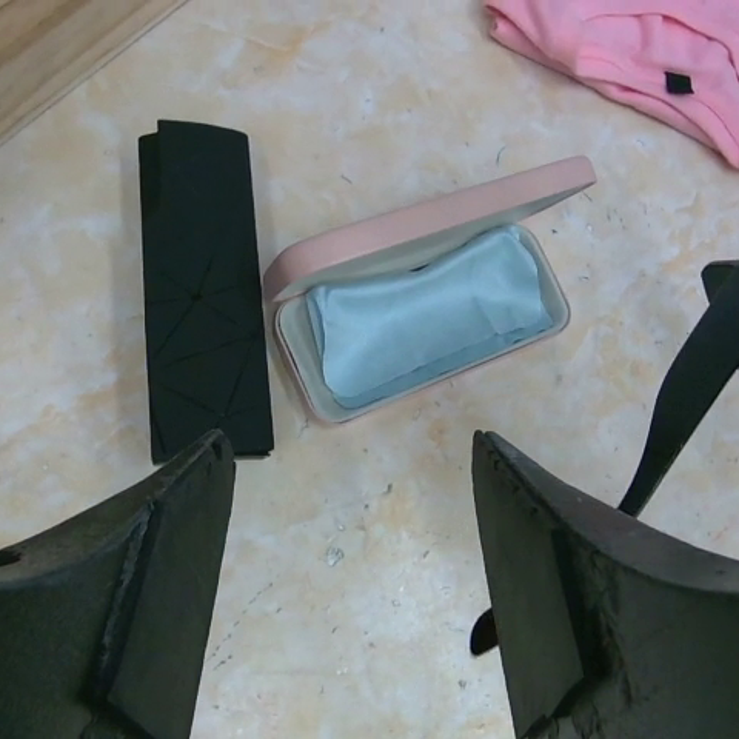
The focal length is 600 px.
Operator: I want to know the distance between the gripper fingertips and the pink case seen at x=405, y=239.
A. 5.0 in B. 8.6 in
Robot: A
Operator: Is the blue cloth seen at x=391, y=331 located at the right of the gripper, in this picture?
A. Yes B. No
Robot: A
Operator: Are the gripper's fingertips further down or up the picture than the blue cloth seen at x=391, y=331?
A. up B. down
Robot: B
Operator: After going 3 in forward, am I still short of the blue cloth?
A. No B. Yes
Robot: B
